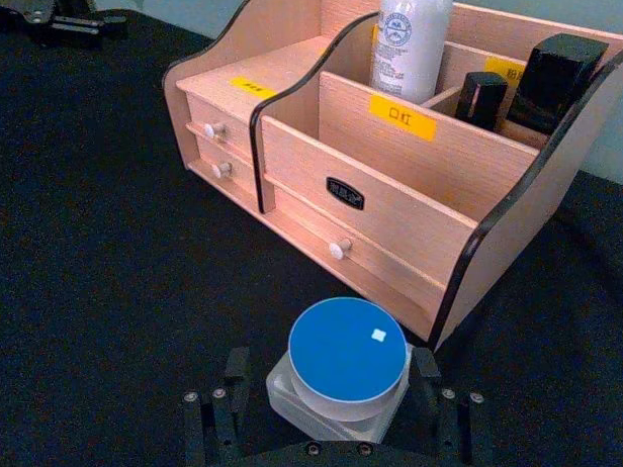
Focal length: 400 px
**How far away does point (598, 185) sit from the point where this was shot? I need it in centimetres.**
35.2 cm

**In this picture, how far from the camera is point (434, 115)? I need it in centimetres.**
23.7 cm

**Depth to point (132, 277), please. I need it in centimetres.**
28.5 cm

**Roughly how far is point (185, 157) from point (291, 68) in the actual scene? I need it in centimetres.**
12.6 cm

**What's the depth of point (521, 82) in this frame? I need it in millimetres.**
212 mm

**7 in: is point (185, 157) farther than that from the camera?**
Yes

